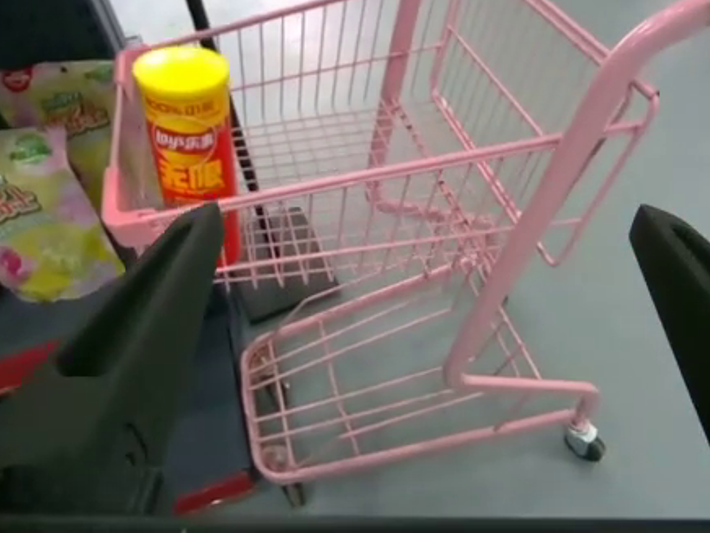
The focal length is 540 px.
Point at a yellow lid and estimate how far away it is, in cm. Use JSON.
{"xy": [178, 70], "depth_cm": 39.7}
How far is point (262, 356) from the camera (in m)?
1.045
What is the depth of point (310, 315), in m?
1.185
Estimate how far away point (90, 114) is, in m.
0.657
